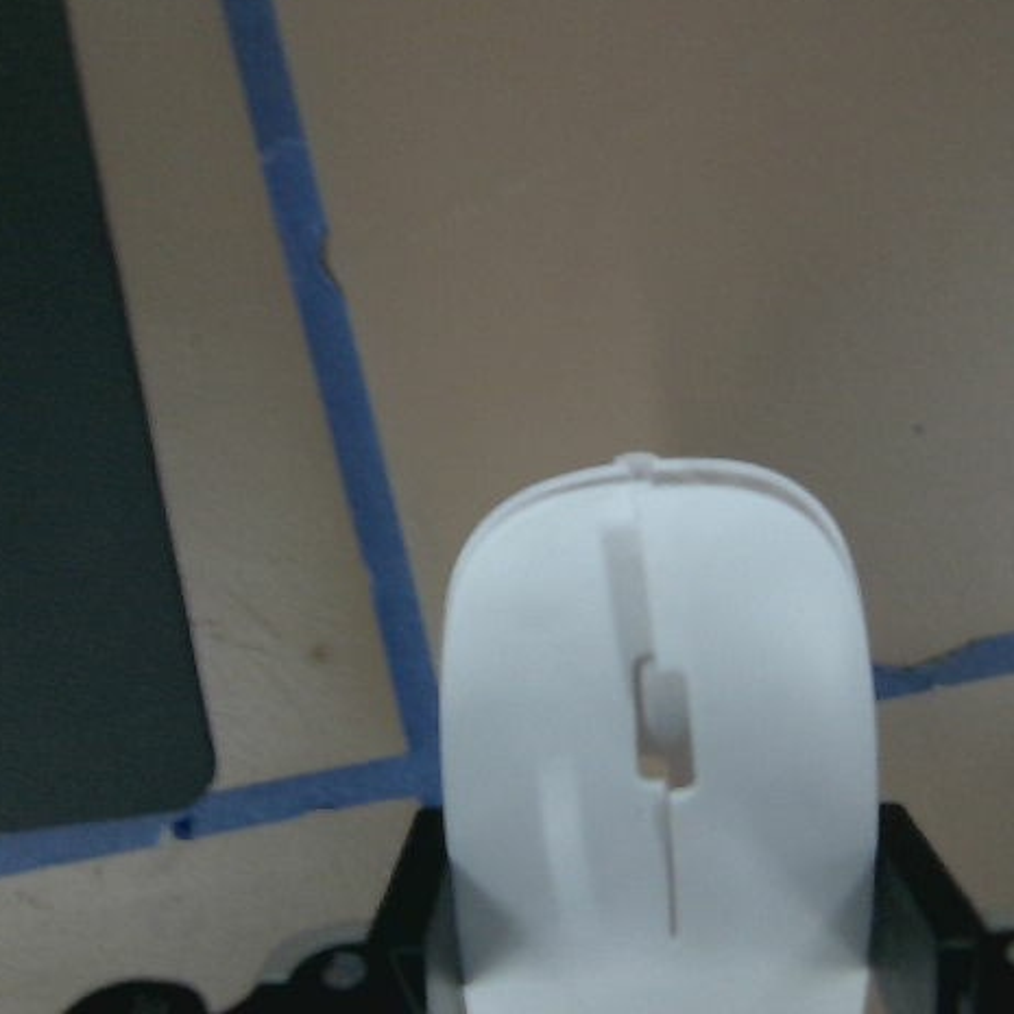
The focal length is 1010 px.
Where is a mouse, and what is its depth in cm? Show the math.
Position in the image: (661, 746)
Edge pixels: (441, 733), (873, 733)
Size in pixels = 873 - 441 = 432 px
True size: about 5.8 cm
Depth = focal length * true size / size in pixels = 1010 * 5.8 / 432 = 13.6 cm
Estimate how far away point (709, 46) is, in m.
0.207
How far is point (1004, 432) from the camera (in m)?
0.224
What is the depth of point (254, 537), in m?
0.218
